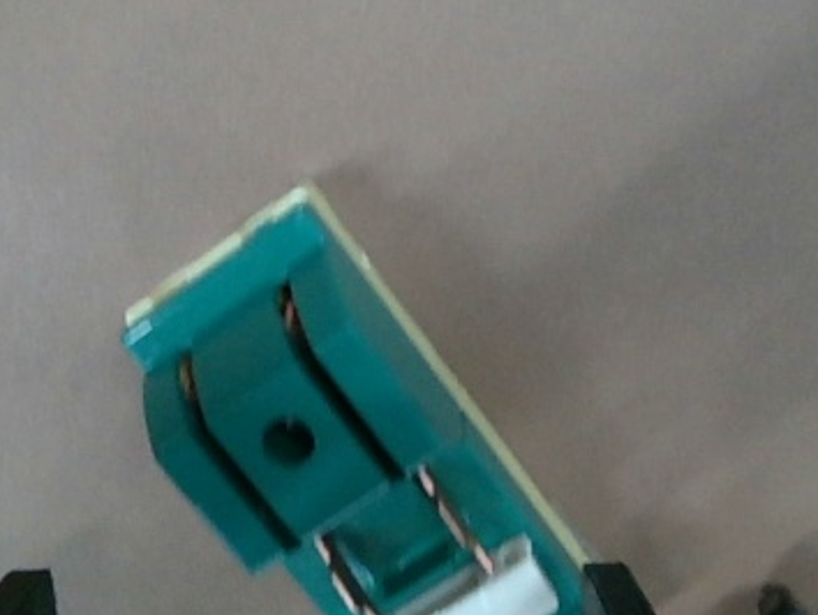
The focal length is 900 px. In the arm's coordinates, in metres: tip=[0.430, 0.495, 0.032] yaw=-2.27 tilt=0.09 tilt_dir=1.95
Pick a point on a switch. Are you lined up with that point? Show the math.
Switch: pixel (329, 461)
Where the gripper would land: (321, 581)
Error right in the picture ~ 0.003 m
Error up in the picture ~ 0.029 m
Picture right, in the arm's axes = (cos(yaw), sin(yaw)) = (cos(-2.27), sin(-2.27)) = (-0.644, -0.765)
Picture up, in the arm's axes = (-sin(yaw), cos(yaw)) = (0.765, -0.644)
Move = error right * picture right + error up * picture up = 0.003 * (-0.644, -0.765) + 0.029 * (0.765, -0.644) = (0.020, -0.021) m
New position = tip + move = (0.430, 0.495) + (0.020, -0.021) = (0.450, 0.474) m
Length of the move = sqrt(0.020**2 + (-0.021)**2) = 0.029 m
Lined up (within 0.02 m)? 0.029 >= 0.02, so no
